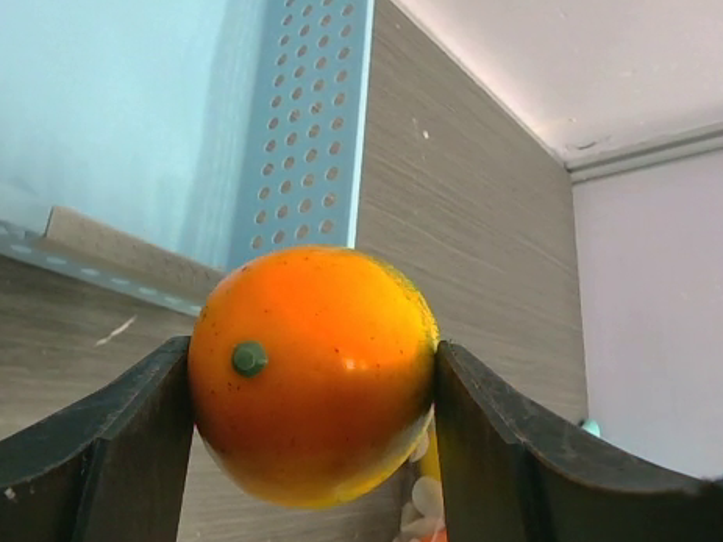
* **viewer distance to the fruit at x=311, y=372:** 11cm
* **depth to the spot at pixel x=191, y=242:** 32cm
* **lens-to-basket at x=67, y=78 distance:** 28cm
* **range delta the spot at pixel x=648, y=127 minus the spot at pixel x=233, y=167:** 47cm
